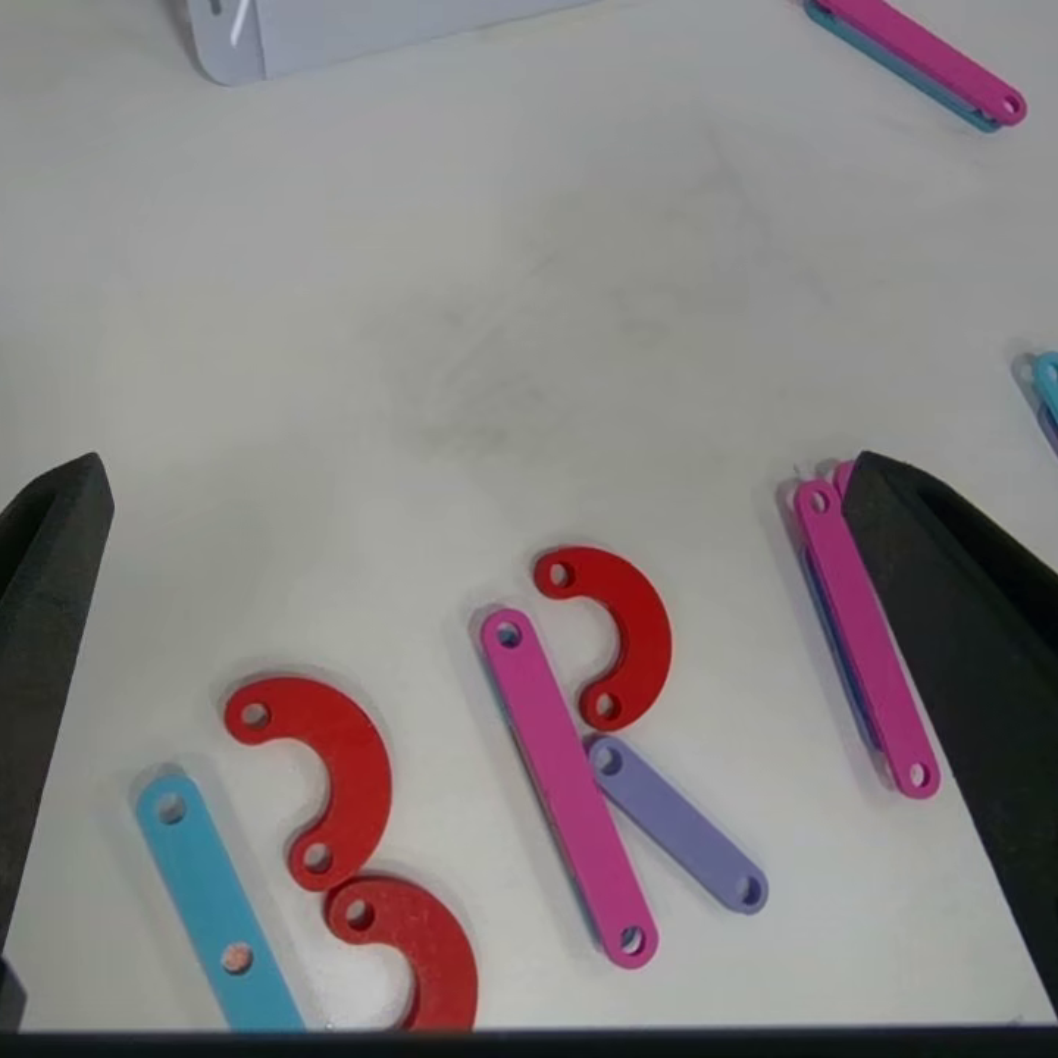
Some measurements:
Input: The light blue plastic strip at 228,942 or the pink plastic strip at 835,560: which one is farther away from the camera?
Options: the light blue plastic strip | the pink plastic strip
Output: the pink plastic strip
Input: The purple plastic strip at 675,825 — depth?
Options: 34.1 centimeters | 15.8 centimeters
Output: 34.1 centimeters
